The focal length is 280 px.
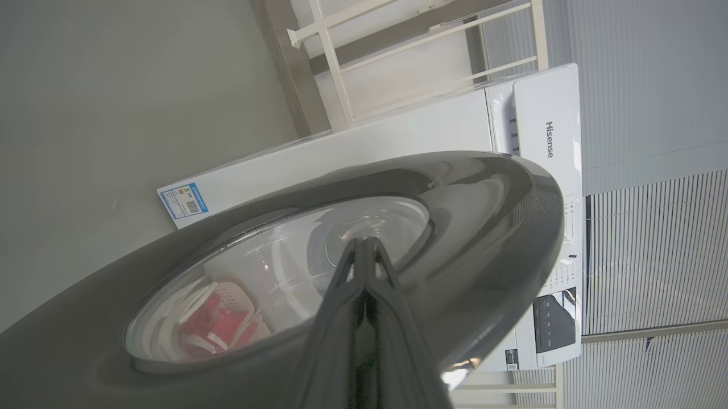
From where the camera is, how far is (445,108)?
33.7 cm
